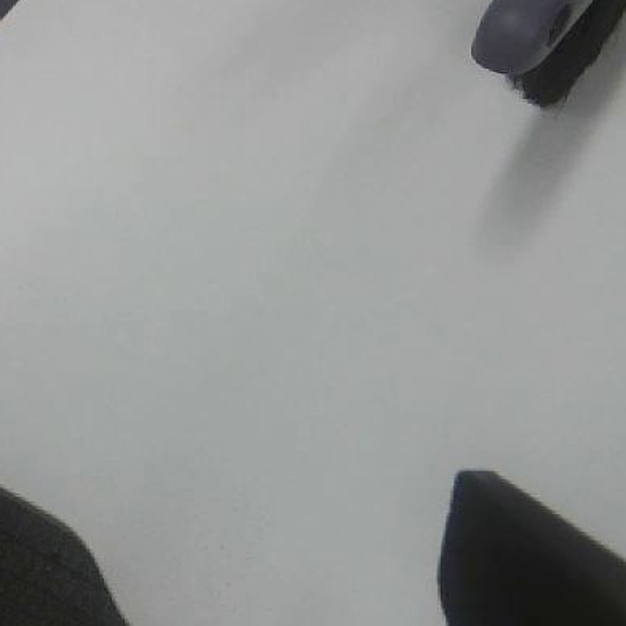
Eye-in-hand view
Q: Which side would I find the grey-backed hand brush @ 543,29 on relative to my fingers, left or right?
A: Right.
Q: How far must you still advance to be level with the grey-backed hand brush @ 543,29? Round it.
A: 22 cm.
